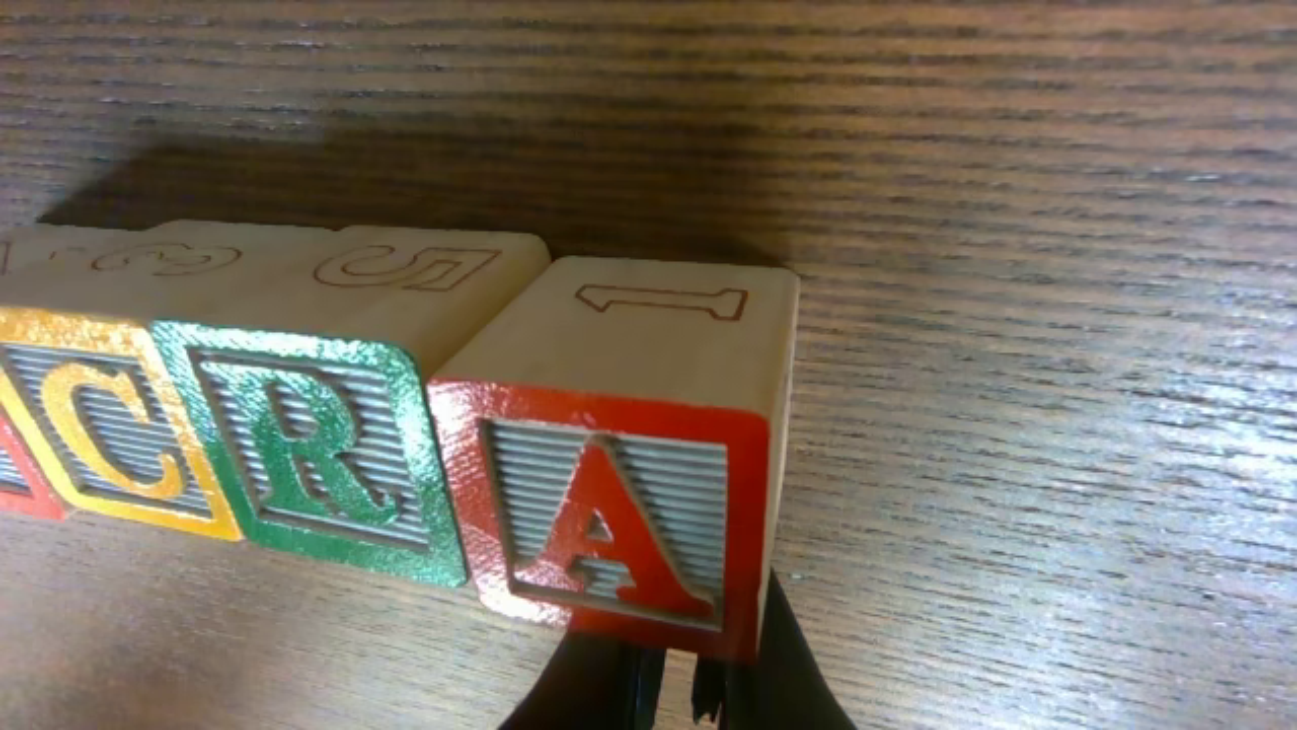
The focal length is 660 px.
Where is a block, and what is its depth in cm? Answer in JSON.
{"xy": [611, 398], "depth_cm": 5.5}
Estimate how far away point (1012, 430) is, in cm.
7.9
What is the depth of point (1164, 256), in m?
0.066
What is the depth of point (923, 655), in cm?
10.1
